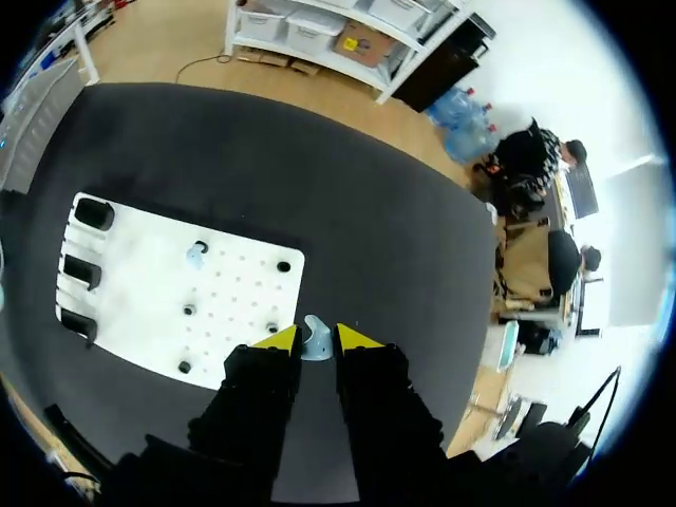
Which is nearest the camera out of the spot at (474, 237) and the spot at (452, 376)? spot at (452, 376)
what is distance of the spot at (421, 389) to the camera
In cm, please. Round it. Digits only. 25
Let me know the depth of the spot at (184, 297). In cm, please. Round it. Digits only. 17
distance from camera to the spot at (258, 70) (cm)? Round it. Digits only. 107
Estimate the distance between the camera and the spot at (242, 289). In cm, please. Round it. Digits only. 20
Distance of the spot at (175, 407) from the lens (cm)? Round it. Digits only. 15
